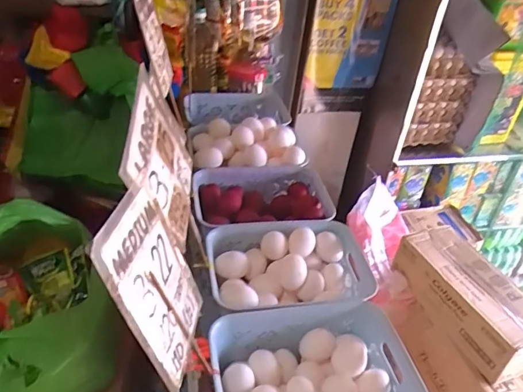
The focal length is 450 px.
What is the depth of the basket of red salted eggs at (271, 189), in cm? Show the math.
Endpoints: (193, 201), (327, 191)
Physical size ≈ 25.2 cm
Size in pixels = √((327 - 193)² + (201 - 191)²) = 134 px
Depth = focal length × physical size / size in pixels = 450 × 25.2 / 134 = 84.6 cm
